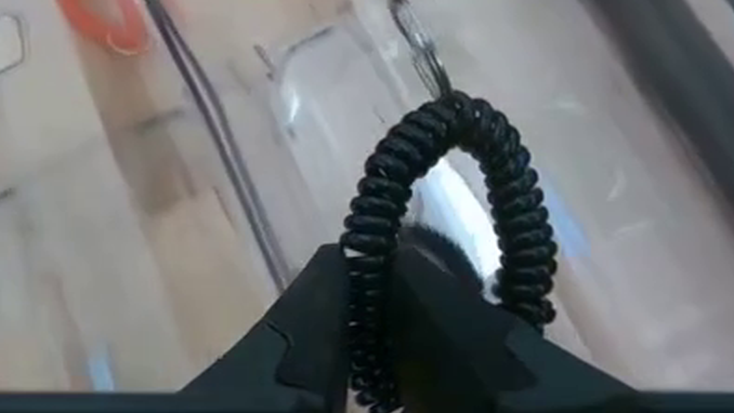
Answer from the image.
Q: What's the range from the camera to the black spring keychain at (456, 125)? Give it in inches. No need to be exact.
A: 4 inches.
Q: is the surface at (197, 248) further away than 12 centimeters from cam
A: Yep.
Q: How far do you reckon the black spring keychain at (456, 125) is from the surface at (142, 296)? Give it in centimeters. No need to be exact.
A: 20 centimeters.
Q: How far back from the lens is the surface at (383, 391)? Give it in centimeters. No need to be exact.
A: 10 centimeters.
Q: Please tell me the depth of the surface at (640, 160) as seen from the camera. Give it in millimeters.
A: 253 millimeters.
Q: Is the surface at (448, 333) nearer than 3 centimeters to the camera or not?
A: Nope.
